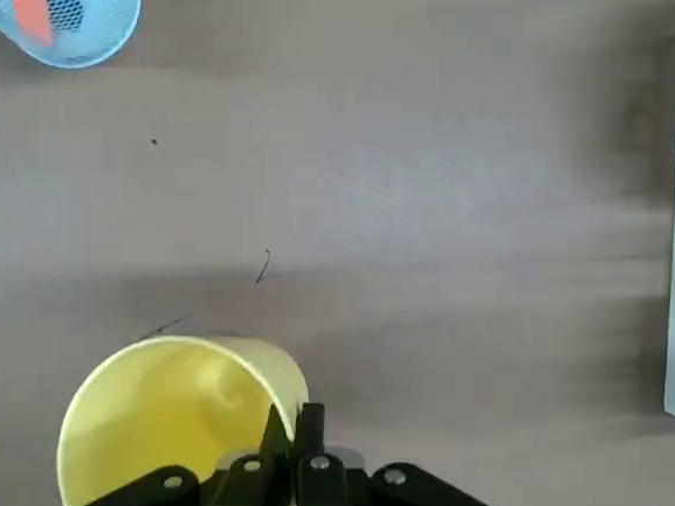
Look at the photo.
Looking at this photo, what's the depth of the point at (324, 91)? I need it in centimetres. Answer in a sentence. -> Looking through the camera, the point at (324, 91) is about 26.4 centimetres away.
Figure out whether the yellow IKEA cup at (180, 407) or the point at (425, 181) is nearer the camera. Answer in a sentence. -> When the point at (425, 181) and the yellow IKEA cup at (180, 407) are compared by distance to the camera, the closer is the yellow IKEA cup at (180, 407).
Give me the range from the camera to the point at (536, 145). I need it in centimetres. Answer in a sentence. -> Seen from the camera, the point at (536, 145) lies at a depth of 26.8 centimetres.
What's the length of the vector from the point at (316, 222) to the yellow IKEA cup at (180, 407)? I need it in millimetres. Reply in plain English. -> Straight-line distance, the point at (316, 222) to the yellow IKEA cup at (180, 407): 124 millimetres.
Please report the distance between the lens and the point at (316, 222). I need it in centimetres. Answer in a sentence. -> Looking through the camera, the point at (316, 222) is about 26.6 centimetres away.
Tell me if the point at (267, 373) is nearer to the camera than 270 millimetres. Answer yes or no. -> Yes.
